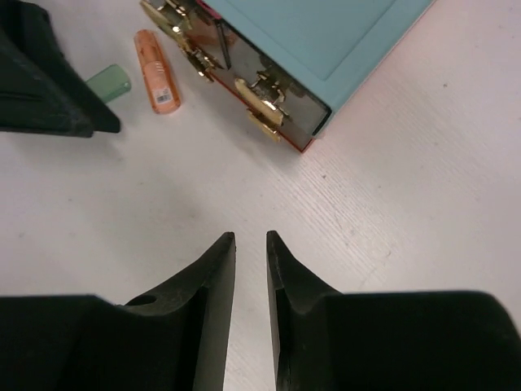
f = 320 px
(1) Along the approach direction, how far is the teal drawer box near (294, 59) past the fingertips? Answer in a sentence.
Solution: Counting only the direction the gripper points, the teal drawer box is ahead of the jaw tips by 8.8 centimetres.
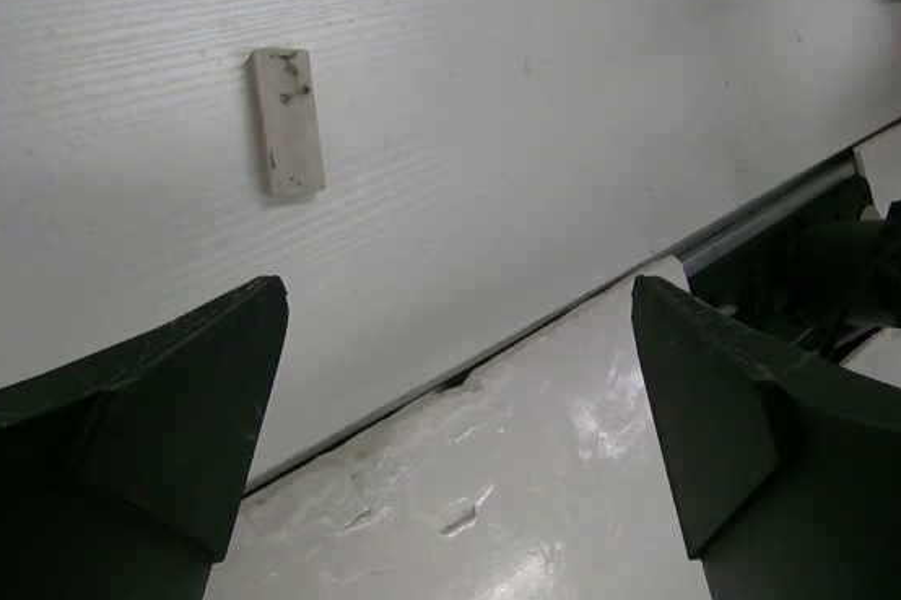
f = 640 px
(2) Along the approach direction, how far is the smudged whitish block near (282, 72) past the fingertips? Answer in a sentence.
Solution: Counting only the direction the gripper points, the smudged whitish block near (282, 72) is ahead of the jaw tips by 10.9 centimetres.
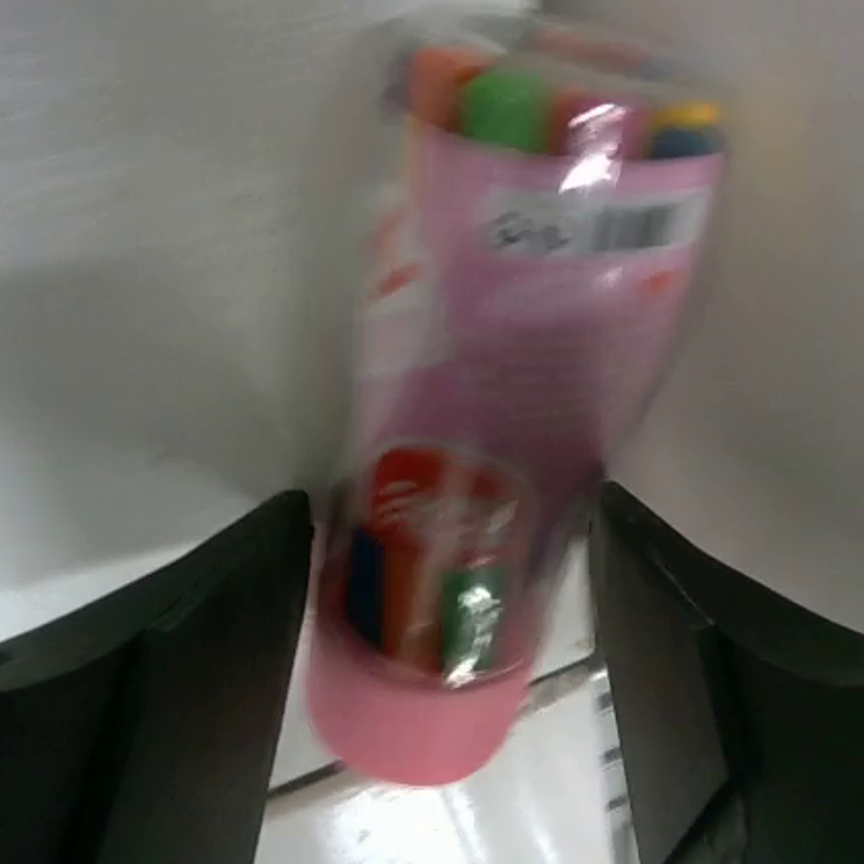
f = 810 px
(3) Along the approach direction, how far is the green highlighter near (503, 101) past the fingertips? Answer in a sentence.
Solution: Counting only the direction the gripper points, the green highlighter near (503, 101) is ahead of the jaw tips by 0.9 centimetres.
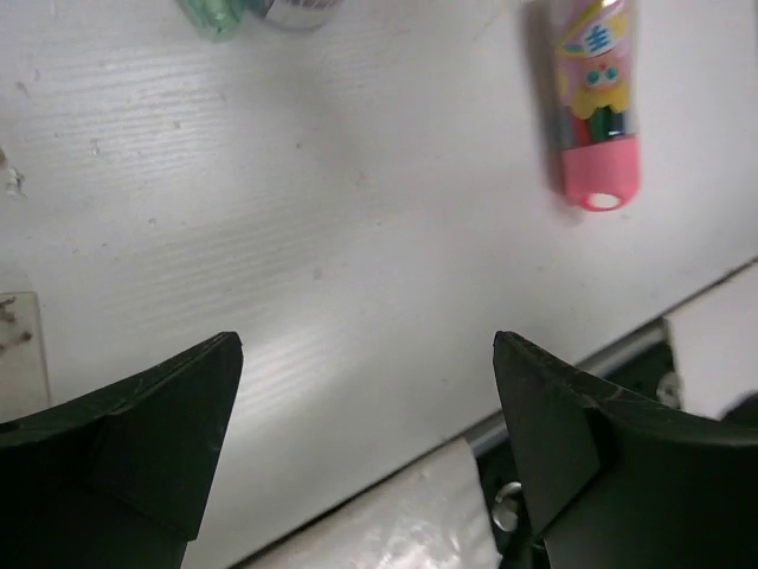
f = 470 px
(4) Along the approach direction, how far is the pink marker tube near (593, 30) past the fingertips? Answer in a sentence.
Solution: Counting only the direction the gripper points, the pink marker tube is ahead of the jaw tips by 18.5 centimetres.
